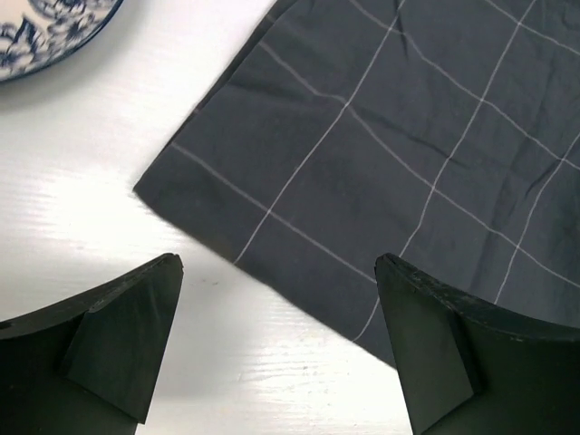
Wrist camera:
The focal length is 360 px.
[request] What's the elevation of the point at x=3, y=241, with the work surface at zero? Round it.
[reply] Its height is 0in.
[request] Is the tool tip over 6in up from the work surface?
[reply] no
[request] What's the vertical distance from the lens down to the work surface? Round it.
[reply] The camera is at 9in.
